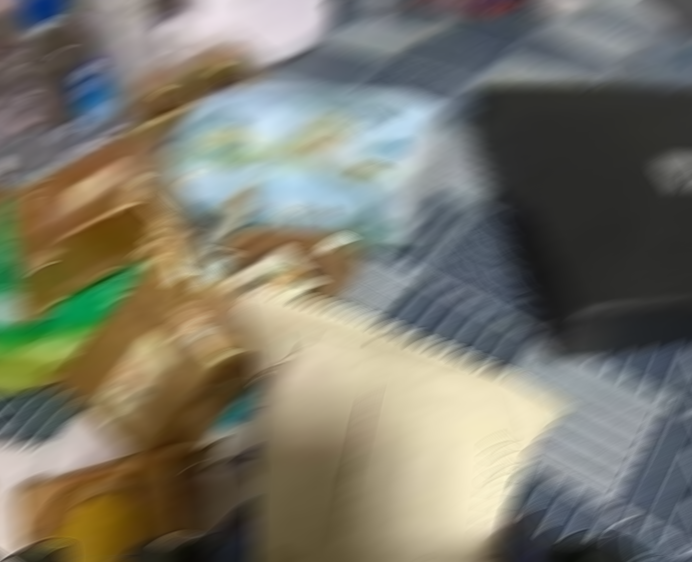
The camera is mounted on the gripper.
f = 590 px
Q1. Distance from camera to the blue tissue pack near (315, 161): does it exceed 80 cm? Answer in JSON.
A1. {"value": false}

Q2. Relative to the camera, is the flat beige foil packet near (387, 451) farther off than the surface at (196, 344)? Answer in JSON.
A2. {"value": false}

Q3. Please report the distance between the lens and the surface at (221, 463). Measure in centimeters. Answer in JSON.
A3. {"value_cm": 25.3}

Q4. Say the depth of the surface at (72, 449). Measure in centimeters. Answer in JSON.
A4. {"value_cm": 26.2}

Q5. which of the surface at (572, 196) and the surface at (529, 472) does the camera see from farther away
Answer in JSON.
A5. {"value": "surface at (572, 196)"}

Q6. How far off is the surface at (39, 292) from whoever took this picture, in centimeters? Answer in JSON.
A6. {"value_cm": 27.6}

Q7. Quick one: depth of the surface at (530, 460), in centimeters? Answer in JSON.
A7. {"value_cm": 25.9}

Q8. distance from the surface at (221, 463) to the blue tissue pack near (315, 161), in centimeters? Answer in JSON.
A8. {"value_cm": 17.1}

